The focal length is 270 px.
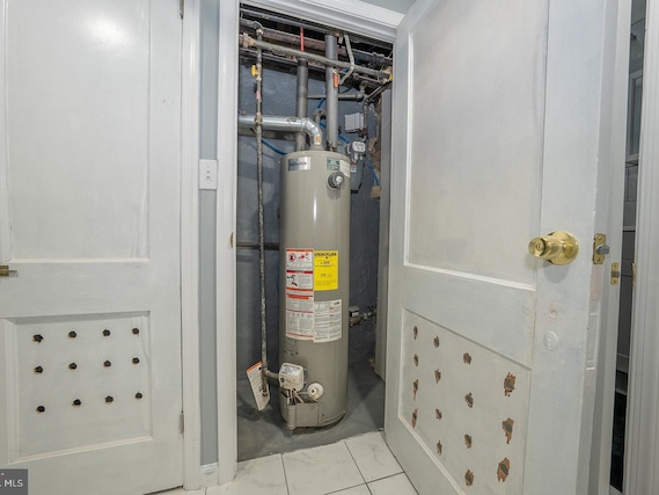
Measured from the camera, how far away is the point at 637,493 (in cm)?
71

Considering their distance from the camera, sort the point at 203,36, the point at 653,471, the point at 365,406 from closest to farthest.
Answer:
the point at 653,471 → the point at 203,36 → the point at 365,406

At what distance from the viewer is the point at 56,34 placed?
787 millimetres

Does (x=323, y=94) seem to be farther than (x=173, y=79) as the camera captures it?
Yes

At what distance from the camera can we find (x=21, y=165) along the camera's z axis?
0.78 meters

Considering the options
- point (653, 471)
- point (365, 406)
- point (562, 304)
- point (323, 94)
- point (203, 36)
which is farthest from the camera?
point (323, 94)

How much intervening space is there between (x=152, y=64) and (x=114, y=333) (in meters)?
0.91

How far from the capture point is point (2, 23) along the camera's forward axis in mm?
745

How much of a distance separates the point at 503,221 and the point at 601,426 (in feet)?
1.54

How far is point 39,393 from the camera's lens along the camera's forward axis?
0.83 m

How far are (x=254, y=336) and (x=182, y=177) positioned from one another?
1189 millimetres

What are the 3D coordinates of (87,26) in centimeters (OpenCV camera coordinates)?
(-76, -69, 81)

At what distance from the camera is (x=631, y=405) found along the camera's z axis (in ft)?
2.42

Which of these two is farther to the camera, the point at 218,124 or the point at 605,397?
the point at 218,124

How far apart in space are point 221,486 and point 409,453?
2.34 feet

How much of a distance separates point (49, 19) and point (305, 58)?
3.13 ft

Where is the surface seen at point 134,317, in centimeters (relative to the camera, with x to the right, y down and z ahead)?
(-67, 24, 90)

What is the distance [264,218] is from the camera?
176 cm

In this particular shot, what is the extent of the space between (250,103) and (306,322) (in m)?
1.40

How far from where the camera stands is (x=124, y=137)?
0.86 meters

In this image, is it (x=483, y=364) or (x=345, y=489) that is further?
(x=345, y=489)

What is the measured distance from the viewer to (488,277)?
0.72m

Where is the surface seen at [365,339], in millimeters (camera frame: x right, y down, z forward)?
(267, 699, 2070)
